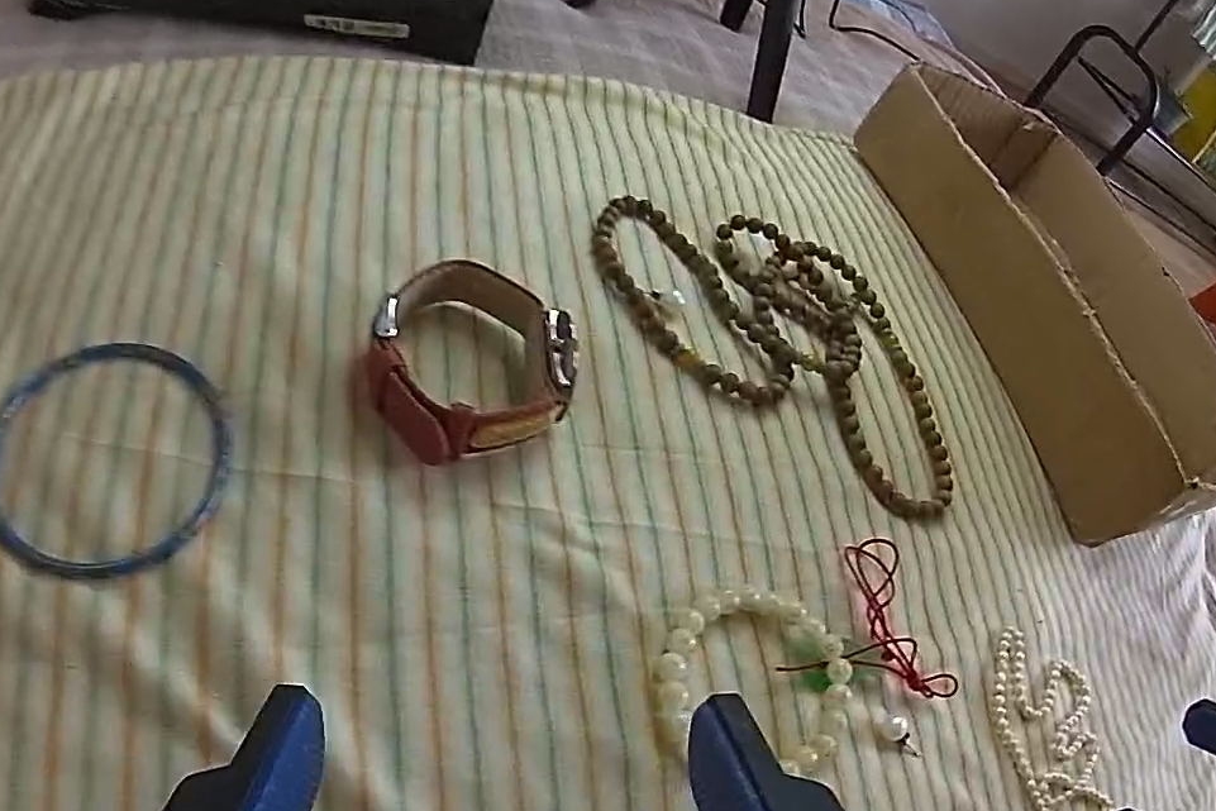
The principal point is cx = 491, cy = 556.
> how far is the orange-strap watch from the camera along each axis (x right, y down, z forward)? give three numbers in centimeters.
(-1.6, -1.9, 19.8)
